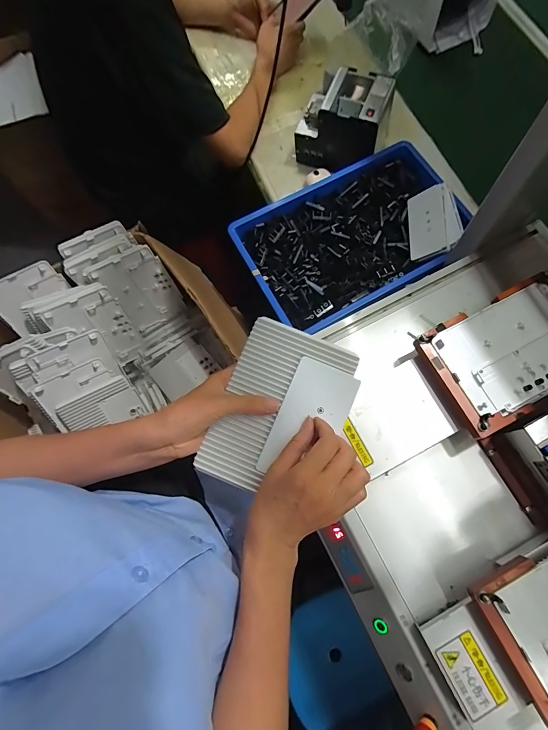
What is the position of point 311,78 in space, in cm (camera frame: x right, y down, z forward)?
(10.4, -74.2, 92.5)

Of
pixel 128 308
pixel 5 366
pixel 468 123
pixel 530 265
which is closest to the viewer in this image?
pixel 530 265

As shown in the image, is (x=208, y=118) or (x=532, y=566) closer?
(x=532, y=566)

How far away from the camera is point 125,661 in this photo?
0.611ft

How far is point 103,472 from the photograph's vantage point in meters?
0.381

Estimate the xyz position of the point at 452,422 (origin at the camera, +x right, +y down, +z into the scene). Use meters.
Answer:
(0.251, 0.081, 0.459)

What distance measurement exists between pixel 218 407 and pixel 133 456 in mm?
103

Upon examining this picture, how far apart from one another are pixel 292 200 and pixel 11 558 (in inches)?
28.31

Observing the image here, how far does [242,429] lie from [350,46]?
842 mm

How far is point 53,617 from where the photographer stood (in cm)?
18.8

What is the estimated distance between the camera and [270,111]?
3.035 feet

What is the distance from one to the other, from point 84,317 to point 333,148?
0.639 metres

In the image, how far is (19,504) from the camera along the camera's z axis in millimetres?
223

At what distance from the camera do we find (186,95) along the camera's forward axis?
2.858 ft

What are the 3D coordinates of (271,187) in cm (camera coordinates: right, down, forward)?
(0.0, -41.8, 84.4)

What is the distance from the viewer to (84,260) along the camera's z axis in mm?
712

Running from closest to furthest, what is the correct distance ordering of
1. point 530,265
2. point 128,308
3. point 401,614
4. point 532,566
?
point 532,566, point 401,614, point 530,265, point 128,308

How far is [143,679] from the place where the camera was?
18.5cm

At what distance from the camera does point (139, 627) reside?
20.2cm

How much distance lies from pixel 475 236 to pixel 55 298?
2.454ft

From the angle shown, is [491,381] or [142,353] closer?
[491,381]

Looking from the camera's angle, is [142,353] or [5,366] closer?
[5,366]

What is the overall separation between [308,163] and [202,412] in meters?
0.724
